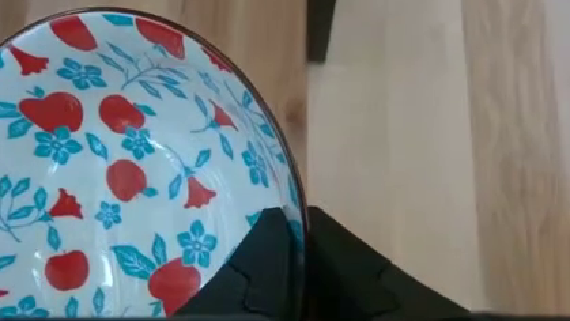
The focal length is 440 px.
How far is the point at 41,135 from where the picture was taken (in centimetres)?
13.8

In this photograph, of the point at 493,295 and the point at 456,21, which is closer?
the point at 493,295

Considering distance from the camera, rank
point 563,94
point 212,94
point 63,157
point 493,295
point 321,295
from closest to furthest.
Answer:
point 321,295
point 212,94
point 63,157
point 493,295
point 563,94

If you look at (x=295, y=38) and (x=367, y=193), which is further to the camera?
(x=295, y=38)

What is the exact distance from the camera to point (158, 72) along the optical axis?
124 millimetres

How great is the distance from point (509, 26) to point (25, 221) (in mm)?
263

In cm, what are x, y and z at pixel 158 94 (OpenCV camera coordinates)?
(-3.8, -2.0, 13.0)

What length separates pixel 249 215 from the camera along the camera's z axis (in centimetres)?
12.6

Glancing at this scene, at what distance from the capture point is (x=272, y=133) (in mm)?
96

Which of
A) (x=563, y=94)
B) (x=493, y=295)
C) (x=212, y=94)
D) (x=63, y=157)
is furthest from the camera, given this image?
(x=563, y=94)

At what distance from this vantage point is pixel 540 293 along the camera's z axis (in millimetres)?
223

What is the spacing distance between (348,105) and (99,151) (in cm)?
14.6

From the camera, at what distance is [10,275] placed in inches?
5.32

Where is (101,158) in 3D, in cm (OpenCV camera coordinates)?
(-6.1, -0.1, 14.1)

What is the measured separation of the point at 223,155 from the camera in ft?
0.425

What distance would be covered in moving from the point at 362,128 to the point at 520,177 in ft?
0.278

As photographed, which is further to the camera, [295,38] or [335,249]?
[295,38]

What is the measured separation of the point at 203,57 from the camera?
0.107 meters

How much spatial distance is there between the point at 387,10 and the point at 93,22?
0.624 ft

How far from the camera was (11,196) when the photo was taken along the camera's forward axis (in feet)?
0.450

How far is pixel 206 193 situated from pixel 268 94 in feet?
0.417

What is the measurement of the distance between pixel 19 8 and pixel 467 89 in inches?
10.95

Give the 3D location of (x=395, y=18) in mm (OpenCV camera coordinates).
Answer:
(64, -83, 261)
